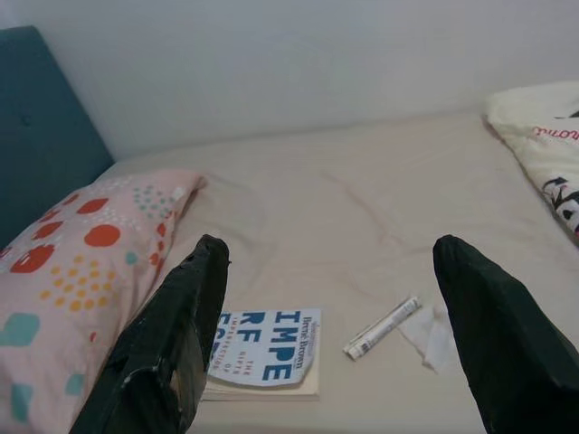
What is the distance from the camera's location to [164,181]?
0.86 metres

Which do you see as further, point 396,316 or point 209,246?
point 396,316

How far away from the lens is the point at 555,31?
907mm

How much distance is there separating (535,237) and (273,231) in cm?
47.4

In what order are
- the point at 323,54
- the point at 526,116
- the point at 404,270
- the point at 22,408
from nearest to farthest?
the point at 22,408
the point at 404,270
the point at 526,116
the point at 323,54

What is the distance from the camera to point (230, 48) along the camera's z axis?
40.01 inches

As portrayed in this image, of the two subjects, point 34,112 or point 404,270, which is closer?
point 404,270

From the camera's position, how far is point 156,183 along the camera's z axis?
33.08 inches

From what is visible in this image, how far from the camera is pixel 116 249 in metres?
0.66

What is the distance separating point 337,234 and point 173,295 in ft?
2.19

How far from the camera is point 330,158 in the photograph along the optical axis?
96.3cm

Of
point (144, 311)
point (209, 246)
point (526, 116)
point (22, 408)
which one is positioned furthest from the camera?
point (526, 116)

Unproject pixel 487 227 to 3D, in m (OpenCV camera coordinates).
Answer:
(0.346, 0.018, 0.664)

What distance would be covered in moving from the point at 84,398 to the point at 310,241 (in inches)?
17.24

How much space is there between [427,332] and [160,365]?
531 mm

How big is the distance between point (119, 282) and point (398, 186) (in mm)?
586

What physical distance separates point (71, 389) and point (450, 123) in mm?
988

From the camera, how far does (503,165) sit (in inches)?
31.21

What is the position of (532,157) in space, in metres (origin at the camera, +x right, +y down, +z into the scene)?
(0.477, -0.120, 0.741)

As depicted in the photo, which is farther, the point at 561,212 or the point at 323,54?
the point at 323,54

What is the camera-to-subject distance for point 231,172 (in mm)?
1010

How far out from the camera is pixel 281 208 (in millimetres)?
838

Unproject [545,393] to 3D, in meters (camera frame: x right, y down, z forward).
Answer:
(0.041, 0.029, 0.061)
